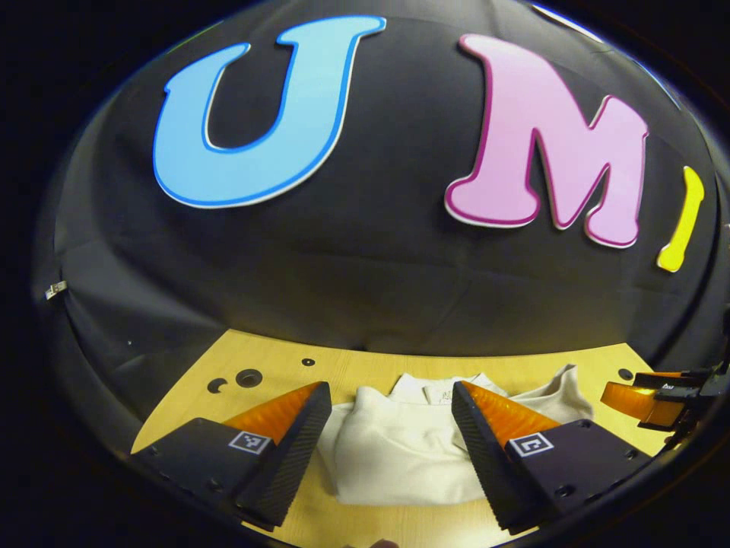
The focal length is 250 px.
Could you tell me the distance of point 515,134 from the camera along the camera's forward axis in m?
0.178

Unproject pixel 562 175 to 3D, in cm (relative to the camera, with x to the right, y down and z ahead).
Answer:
(21.7, -13.1, 18.6)

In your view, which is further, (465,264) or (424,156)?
(465,264)

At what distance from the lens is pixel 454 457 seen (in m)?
0.222

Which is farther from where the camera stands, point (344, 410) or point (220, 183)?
point (344, 410)

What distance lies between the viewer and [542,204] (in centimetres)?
21.4

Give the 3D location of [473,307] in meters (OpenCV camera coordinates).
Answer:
(0.156, 0.056, 0.324)

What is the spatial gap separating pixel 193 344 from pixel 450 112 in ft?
2.215

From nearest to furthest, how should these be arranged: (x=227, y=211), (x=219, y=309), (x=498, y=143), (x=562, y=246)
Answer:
(x=498, y=143)
(x=562, y=246)
(x=227, y=211)
(x=219, y=309)

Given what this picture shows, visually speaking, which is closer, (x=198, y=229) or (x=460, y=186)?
(x=460, y=186)

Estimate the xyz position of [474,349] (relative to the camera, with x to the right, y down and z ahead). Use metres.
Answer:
(0.197, 0.158, 0.394)

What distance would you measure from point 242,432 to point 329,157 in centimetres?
26.4

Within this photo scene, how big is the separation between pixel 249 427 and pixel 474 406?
107 millimetres

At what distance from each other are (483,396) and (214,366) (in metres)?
0.486

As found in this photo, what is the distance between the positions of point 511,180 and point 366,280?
0.744 feet

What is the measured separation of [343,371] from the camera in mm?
408

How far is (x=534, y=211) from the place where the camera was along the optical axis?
0.725 feet

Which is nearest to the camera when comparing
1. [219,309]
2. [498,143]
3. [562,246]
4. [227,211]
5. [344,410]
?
[498,143]

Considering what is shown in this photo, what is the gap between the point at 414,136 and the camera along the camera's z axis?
0.206 meters

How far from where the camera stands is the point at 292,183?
0.246m

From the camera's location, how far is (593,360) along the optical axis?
338 mm

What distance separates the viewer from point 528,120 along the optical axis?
165 mm

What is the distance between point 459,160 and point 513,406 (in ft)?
0.801
